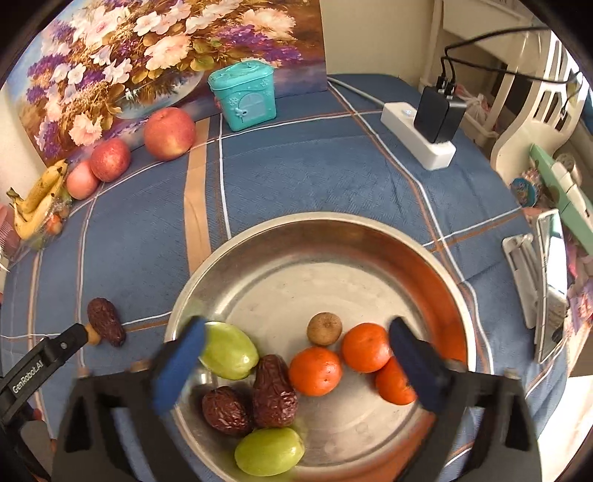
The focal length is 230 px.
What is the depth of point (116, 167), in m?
0.254
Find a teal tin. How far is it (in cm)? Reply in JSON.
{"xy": [241, 87], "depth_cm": 21.8}
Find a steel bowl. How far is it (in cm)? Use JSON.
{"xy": [287, 270], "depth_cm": 18.9}
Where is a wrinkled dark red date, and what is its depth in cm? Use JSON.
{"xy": [274, 395], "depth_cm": 12.7}
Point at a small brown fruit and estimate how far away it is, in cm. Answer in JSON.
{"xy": [324, 330], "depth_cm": 14.8}
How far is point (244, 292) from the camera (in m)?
0.183
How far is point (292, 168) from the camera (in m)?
0.229
